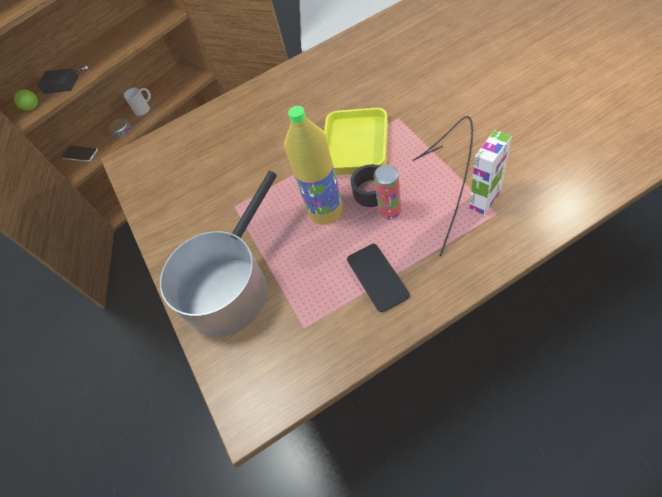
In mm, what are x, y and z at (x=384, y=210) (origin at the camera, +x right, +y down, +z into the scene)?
(122, -86, 1089)

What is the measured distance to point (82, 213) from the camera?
1.928m

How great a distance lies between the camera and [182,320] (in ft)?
3.501

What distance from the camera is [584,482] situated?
1329mm

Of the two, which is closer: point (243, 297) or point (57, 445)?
point (243, 297)

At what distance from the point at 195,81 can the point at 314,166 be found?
1416 mm

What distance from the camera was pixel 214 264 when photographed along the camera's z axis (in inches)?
44.46

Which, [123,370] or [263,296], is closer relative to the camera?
[263,296]

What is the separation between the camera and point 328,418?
5.067ft

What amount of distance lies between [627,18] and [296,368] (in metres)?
1.326

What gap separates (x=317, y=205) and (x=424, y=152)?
328 mm

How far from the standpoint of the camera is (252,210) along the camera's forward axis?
1042 mm

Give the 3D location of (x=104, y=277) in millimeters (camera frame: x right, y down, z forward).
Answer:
(-940, 119, 1980)

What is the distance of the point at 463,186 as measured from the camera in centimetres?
112.6

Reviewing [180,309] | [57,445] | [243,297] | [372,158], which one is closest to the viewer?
[243,297]

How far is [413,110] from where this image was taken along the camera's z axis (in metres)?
1.297

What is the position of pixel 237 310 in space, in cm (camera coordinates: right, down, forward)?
(-18.9, 12.5, 96.8)

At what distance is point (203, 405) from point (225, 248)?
31.49 inches

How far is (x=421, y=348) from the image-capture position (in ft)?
5.301

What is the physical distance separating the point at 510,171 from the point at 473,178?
0.182m

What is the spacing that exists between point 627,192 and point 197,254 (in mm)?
963

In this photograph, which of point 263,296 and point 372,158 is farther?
point 372,158

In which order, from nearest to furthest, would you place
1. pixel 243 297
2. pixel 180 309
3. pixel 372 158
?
1. pixel 243 297
2. pixel 180 309
3. pixel 372 158
